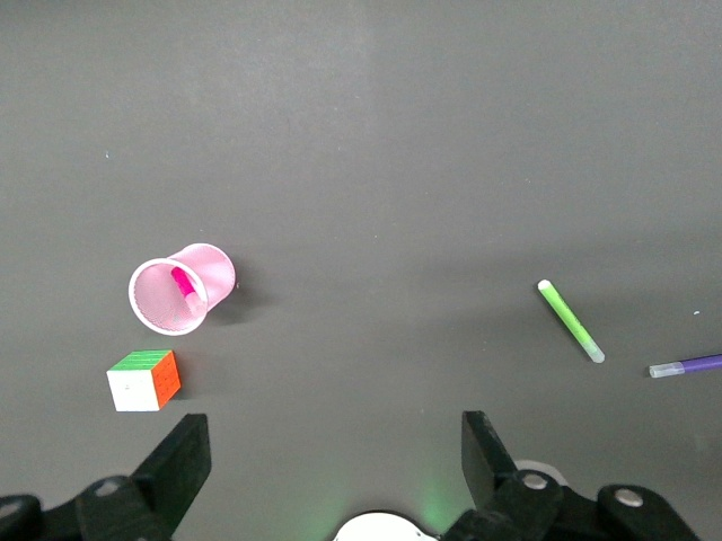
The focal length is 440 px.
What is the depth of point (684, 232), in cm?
50.5
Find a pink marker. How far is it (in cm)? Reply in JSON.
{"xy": [196, 307], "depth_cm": 52.4}
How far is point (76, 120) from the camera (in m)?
0.531
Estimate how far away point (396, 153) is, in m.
0.509
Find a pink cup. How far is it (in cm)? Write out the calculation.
Location: (176, 287)
Opposite edges: (133, 310), (233, 272)
Size in the image = sqrt((233 - 133)**2 + (310 - 272)**2) = 107 px
True size ~ 12.4 cm
Distance from the camera = focal length * true size / size in the image = 440 * 12.4 / 107 = 51.0 cm
